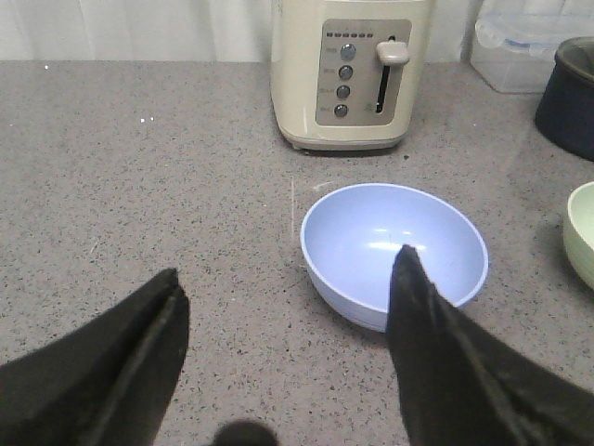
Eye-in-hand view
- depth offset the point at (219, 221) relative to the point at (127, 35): -0.248 m
